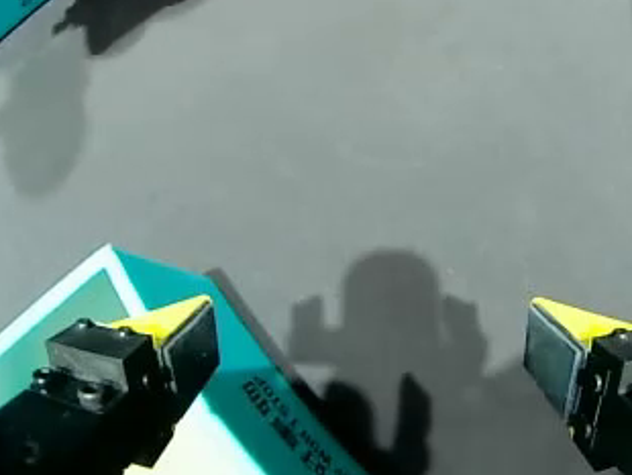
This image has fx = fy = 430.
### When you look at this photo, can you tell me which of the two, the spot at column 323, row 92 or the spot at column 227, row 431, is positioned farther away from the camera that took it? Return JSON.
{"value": "spot at column 323, row 92"}

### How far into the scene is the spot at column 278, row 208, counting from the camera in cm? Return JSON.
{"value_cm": 32.2}

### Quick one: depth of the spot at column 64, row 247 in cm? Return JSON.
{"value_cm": 33.4}

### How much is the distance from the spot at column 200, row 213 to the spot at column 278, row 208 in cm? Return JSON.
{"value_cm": 6.2}

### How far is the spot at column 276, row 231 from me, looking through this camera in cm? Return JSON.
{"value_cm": 31.9}

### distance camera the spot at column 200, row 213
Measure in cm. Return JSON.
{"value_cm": 32.7}

